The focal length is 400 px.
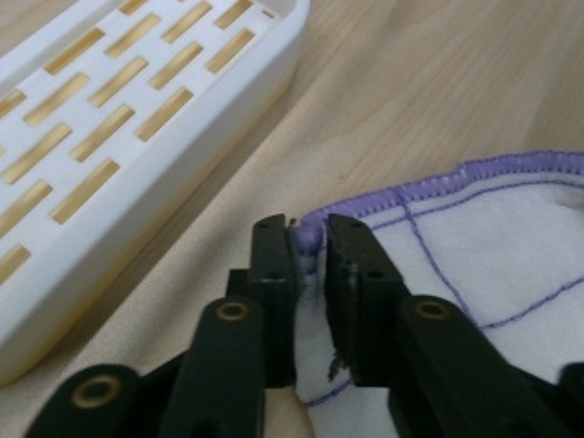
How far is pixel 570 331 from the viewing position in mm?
101

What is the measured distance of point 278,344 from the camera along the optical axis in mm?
72

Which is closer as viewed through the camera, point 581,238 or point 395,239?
point 395,239

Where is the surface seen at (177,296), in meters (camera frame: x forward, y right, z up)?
(0.109, -0.032, -0.022)

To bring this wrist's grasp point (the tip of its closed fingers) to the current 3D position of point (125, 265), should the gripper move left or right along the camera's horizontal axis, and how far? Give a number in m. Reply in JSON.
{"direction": "left", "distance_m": 0.051}

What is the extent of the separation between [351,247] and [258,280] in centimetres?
2.2

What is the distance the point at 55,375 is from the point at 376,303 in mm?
84

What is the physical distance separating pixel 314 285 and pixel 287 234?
14 millimetres

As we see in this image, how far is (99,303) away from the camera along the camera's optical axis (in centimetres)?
10.5

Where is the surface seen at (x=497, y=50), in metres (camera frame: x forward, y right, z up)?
(0.156, 0.079, 0.065)

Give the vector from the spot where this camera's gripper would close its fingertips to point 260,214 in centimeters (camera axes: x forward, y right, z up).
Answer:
(0.7, -1.5, 0.9)

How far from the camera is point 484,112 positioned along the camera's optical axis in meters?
0.145

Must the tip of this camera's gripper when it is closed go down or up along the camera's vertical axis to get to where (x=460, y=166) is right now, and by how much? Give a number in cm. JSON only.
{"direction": "up", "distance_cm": 2.4}

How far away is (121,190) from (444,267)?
0.083m

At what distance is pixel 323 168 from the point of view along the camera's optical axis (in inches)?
5.06

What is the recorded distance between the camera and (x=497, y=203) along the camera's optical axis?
12.8 centimetres

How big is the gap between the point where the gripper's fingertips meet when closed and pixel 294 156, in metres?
0.032

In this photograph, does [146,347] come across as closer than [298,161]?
Yes

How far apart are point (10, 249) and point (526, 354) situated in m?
0.129

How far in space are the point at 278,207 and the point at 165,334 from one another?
4.9cm

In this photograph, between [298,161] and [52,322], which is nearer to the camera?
[52,322]

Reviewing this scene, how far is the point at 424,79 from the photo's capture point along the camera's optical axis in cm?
14.6

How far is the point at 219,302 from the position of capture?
69mm

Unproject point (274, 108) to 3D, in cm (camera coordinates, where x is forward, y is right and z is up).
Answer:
(13.4, -0.6, 3.7)

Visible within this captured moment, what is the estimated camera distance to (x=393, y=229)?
110 mm
